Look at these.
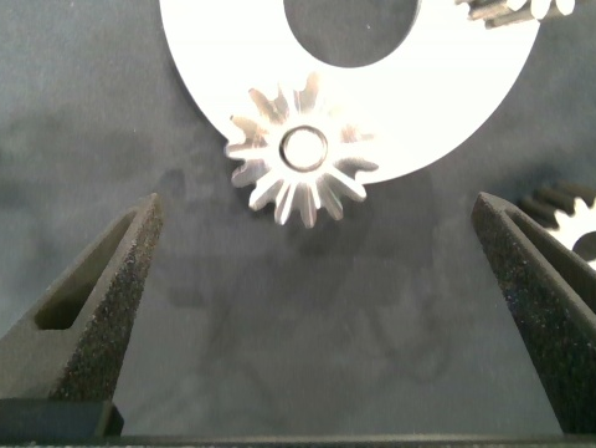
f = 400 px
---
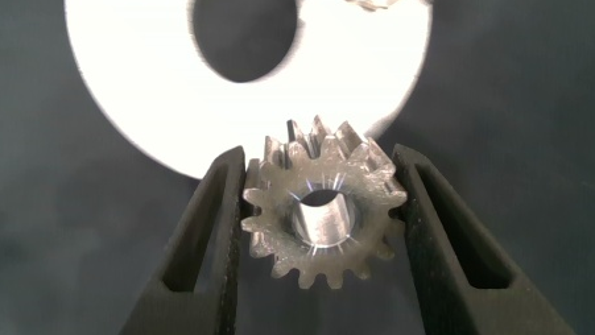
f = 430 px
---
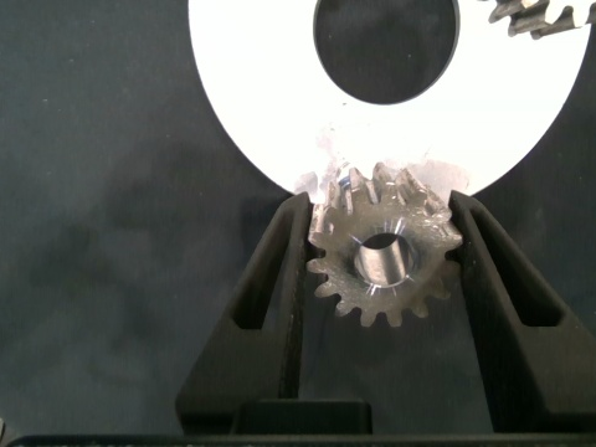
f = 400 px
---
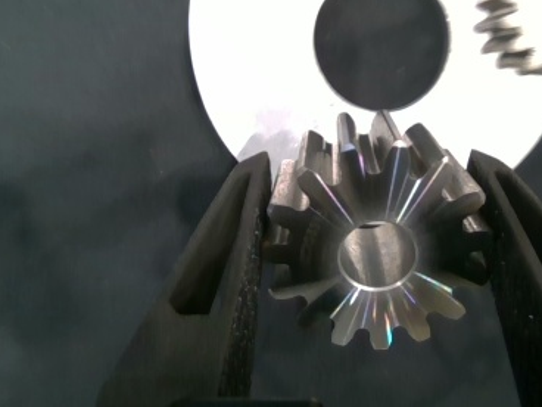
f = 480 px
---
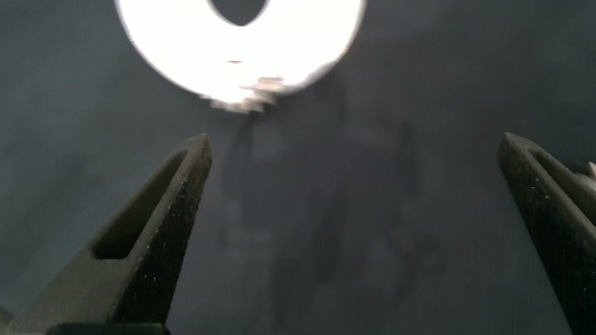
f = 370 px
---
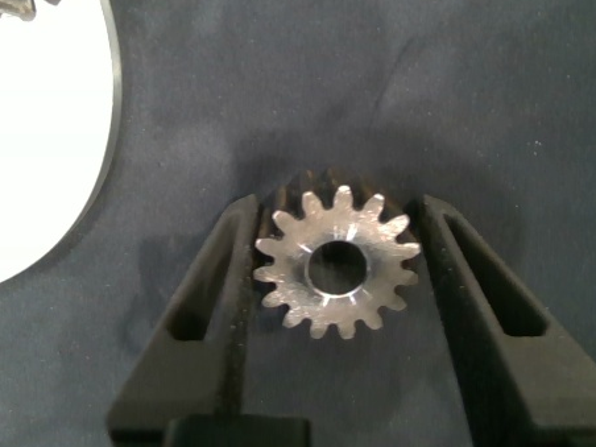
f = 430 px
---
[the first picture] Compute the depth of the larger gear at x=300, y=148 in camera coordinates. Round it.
13cm
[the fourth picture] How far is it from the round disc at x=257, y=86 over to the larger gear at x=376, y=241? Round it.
9cm
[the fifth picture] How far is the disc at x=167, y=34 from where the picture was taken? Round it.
23cm
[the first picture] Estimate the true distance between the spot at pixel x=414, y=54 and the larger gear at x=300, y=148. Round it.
6cm
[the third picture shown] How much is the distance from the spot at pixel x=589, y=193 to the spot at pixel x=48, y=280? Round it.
24cm
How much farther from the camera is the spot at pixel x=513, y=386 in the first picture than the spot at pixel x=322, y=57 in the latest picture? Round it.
10cm
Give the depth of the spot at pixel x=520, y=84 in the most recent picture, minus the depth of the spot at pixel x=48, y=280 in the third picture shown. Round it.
-9cm
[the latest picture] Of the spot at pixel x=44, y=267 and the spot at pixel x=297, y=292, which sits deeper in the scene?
the spot at pixel x=44, y=267
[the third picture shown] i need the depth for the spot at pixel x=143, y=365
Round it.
21cm
